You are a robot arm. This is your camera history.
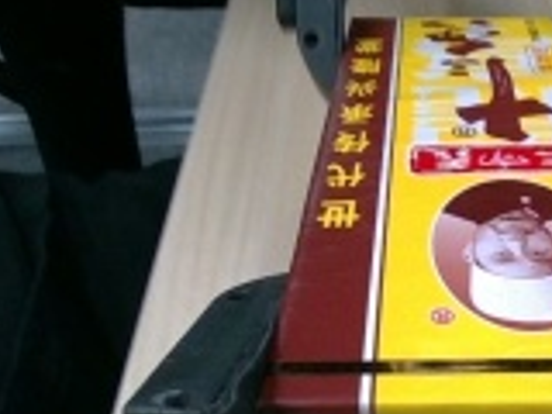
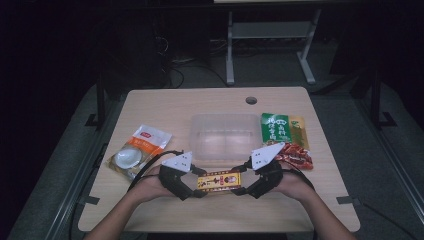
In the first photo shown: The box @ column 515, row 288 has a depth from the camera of 0.079 m.
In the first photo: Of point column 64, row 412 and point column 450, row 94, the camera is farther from point column 64, row 412.
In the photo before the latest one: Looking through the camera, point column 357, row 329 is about 0.078 m away.
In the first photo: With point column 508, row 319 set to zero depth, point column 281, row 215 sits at 0.181 m.
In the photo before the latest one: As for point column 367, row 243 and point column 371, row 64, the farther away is point column 371, row 64.
